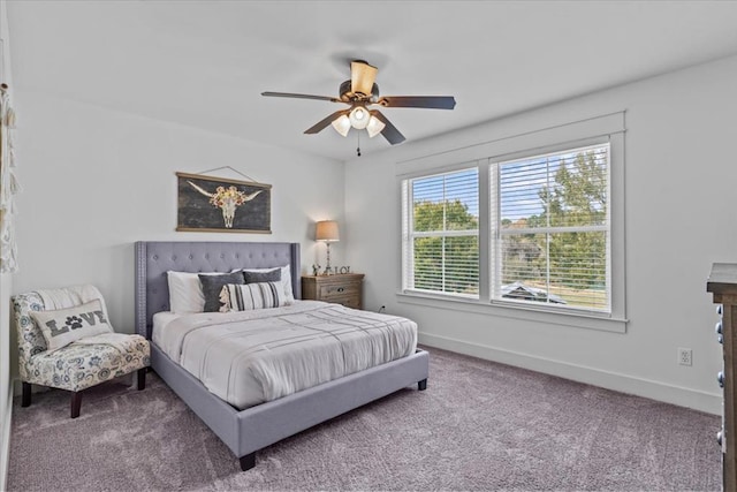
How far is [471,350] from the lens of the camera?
4.05 meters

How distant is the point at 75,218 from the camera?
3303 millimetres

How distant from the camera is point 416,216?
472cm

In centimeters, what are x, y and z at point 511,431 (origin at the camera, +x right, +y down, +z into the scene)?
(94, 122, 244)

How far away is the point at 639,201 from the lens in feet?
9.73

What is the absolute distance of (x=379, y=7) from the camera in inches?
80.7

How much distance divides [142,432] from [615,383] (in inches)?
142

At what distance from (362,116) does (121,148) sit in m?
2.51

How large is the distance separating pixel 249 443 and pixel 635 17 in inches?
128

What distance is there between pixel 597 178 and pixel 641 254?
0.74 metres

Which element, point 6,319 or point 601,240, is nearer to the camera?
point 6,319

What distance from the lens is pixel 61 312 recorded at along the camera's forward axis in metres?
2.88

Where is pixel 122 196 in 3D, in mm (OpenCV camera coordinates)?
(-2382, -480, 3582)

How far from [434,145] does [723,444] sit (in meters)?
3.97

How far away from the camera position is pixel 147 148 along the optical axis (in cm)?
373

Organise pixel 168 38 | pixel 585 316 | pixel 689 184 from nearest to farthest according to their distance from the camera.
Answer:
pixel 168 38 → pixel 689 184 → pixel 585 316

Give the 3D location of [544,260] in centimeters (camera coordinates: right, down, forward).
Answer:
(169, 14, 356)

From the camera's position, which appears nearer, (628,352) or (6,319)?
(6,319)

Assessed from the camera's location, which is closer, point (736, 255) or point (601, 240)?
point (736, 255)

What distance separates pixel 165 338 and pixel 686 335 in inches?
163

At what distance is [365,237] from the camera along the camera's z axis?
526 centimetres

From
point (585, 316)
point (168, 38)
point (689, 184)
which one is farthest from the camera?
point (585, 316)

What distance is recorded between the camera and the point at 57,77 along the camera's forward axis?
285cm
